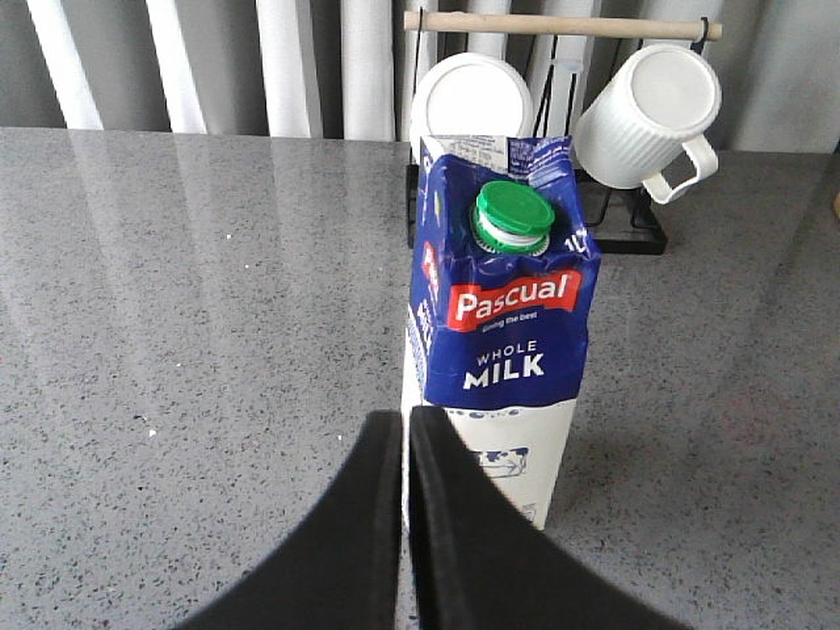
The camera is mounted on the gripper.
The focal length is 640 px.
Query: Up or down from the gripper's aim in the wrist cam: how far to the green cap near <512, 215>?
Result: 1.3 cm up
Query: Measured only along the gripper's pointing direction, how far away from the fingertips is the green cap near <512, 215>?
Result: approximately 13.5 cm
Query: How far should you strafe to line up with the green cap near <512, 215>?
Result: 3.6 cm to the right
